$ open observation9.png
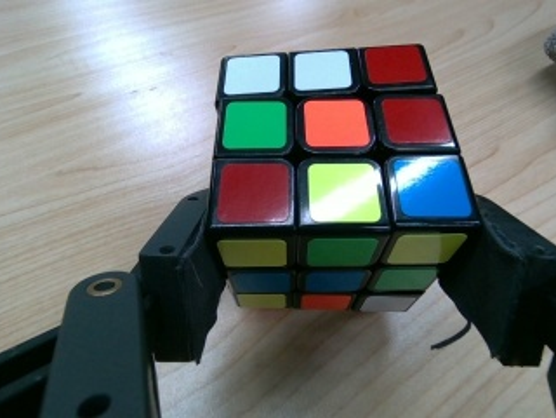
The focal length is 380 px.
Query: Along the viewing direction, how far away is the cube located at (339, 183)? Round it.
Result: roughly 8 cm
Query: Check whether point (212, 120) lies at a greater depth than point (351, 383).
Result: yes
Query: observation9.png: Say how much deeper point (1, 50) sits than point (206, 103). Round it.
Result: roughly 3 cm
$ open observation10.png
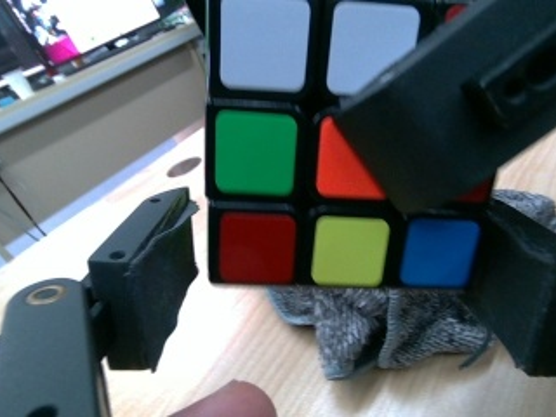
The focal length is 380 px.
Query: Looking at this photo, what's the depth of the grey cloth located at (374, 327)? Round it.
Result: roughly 17 cm
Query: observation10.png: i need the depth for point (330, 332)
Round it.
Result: roughly 18 cm
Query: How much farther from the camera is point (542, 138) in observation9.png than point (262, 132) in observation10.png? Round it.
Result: 11 cm
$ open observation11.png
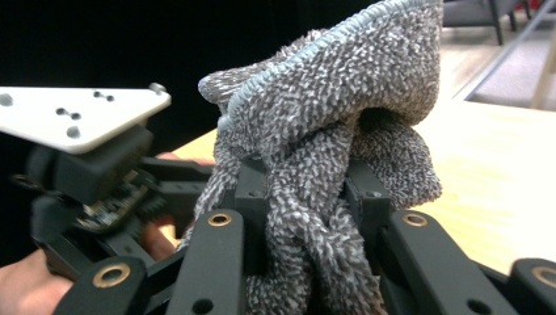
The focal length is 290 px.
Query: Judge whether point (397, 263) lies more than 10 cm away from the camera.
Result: no
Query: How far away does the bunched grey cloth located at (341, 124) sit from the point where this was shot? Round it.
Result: roughly 8 cm
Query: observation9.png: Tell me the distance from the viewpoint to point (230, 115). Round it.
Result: roughly 9 cm
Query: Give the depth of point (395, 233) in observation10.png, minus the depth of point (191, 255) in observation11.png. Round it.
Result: 2 cm
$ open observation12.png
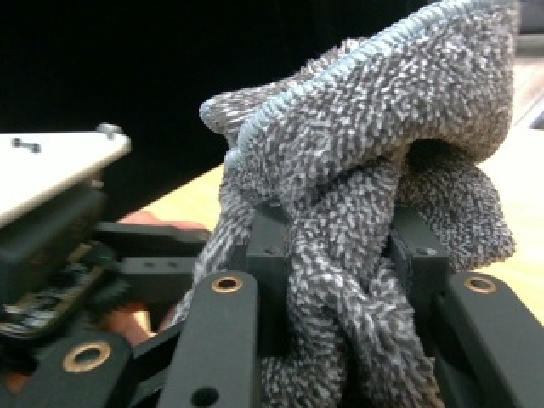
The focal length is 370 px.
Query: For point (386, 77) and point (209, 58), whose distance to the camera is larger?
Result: point (209, 58)
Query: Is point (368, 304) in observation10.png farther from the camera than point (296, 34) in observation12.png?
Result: no
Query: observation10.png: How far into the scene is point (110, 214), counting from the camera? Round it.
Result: roughly 44 cm
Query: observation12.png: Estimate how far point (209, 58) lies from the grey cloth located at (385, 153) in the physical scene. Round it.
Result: roughly 102 cm
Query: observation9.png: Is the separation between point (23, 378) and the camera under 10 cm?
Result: yes
